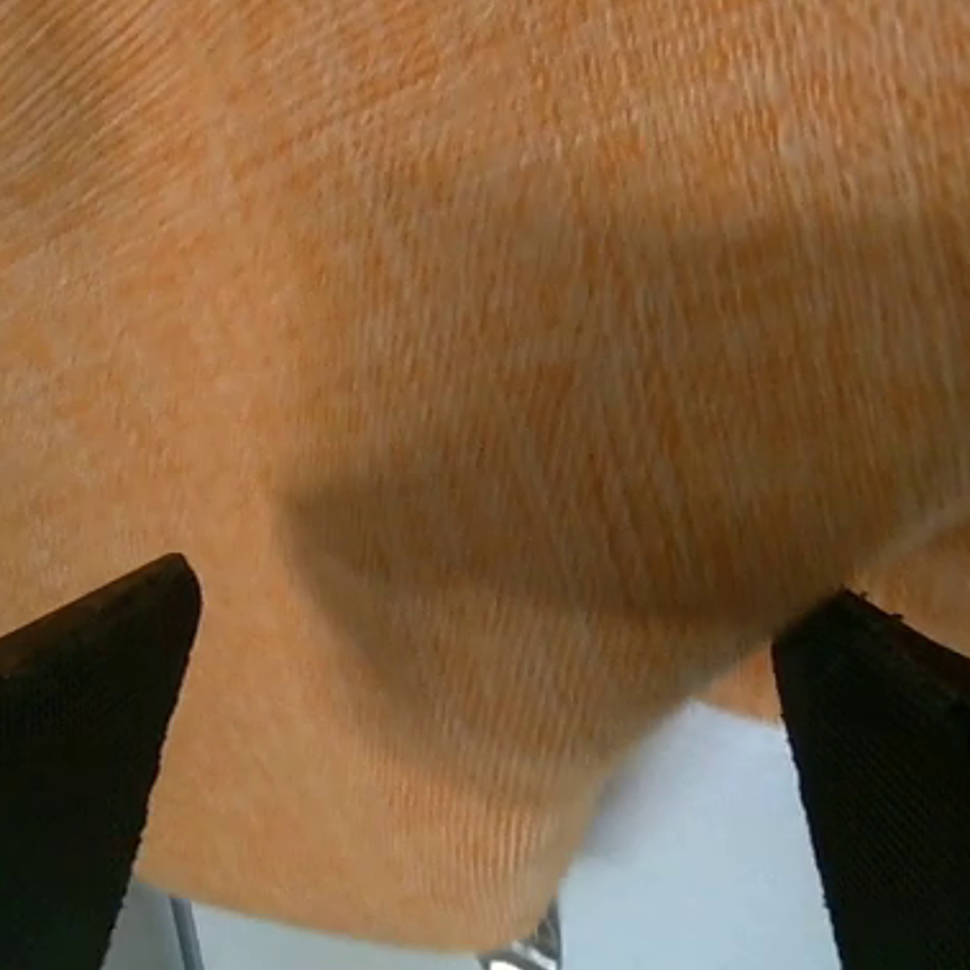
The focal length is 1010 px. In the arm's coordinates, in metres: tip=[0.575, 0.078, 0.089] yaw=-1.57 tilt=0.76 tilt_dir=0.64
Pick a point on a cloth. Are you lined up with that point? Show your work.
Cloth: at (577, 254)
Spot straight below the gripper: (476, 569)
Gap right in the image ~ 0.024 m
Gap up in the image ~ 0.048 m
Image right, in the arm's axes = (cos(yaw), sin(yaw)) = (cos(-1.57), sin(-1.57)) = (0.001, -1.000)
Image up, in the arm's axes = (-sin(yaw), cos(yaw)) = (1.000, 0.001)
Move = gap right * image right + gap up * image up = 0.024 * (0.001, -1.000) + 0.048 * (1.000, 0.001) = (0.048, -0.024) m
Goal = tip + move = (0.575, 0.078) + (0.048, -0.024) = (0.623, 0.054) m
Distance to move = sqrt(0.048**2 + (-0.024)**2) = 0.054 m
Lined up (within 0.02 m)? 0.054 >= 0.02, so no
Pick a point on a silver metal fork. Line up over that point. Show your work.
Silver metal fork: at (525, 966)
Spot straight below the gripper: (476, 569)
Gap right in the image ~ -0.032 m (measured in the arm's xy plane; from this camera angle, the point appears right of the landing spot)
Gap up in the image ~ -0.154 m
Image right, in the arm's axes = (cos(yaw), sin(yaw)) = (cos(-1.57), sin(-1.57)) = (0.001, -1.000)
Image up, in the arm's axes = (-sin(yaw), cos(yaw)) = (1.000, 0.001)
Move = gap right * image right + gap up * image up = -0.032 * (0.001, -1.000) + (-0.154) * (1.000, 0.001) = (-0.154, 0.032) m
Goal = tip + move = (0.575, 0.078) + (-0.154, 0.032) = (0.421, 0.110) m
Distance to move = sqrt((-0.154)**2 + 0.032**2) = 0.157 m
Lined up before the move (within 0.02 m)? 0.157 >= 0.02, so no
